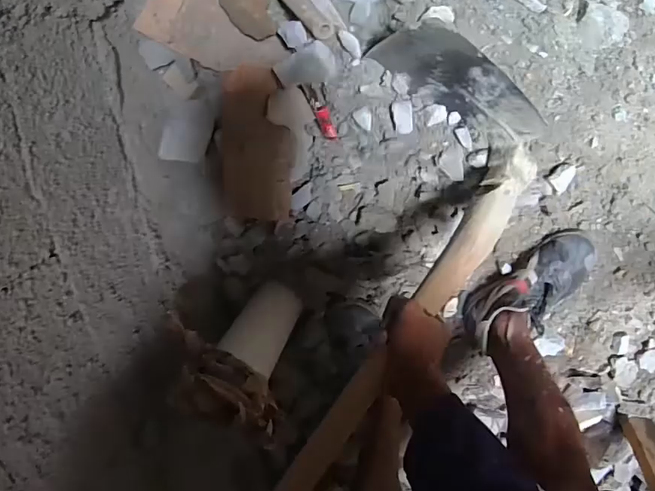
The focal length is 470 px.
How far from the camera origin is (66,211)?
1.600ft

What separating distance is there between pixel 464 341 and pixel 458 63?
519mm

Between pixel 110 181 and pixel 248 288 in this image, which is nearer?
pixel 110 181

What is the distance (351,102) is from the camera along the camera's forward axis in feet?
2.03

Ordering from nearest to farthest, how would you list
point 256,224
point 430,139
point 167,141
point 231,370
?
point 231,370
point 430,139
point 167,141
point 256,224

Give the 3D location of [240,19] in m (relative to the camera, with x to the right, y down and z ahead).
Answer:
(-0.116, -0.320, 0.590)

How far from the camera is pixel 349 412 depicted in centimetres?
44.4

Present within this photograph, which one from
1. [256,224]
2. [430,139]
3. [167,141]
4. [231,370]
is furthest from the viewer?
[256,224]

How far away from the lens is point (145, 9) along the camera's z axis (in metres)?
0.63

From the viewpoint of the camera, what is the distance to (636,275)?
66.7 centimetres

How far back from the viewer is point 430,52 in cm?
52.1

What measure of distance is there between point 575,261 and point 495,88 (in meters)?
0.34

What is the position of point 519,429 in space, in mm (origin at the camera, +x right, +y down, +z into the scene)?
(256, 234, 539)

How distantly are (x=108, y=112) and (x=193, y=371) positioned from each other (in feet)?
1.26

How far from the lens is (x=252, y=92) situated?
641mm

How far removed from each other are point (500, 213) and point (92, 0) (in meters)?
0.64

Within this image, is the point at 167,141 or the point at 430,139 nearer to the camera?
the point at 430,139

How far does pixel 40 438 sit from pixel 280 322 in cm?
40.6

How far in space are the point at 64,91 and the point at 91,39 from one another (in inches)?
4.93

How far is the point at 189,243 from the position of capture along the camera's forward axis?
2.573 ft

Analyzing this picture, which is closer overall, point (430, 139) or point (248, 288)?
point (430, 139)

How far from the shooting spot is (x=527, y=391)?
571 mm

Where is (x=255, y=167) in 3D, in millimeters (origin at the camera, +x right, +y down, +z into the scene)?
(-116, -129, 746)
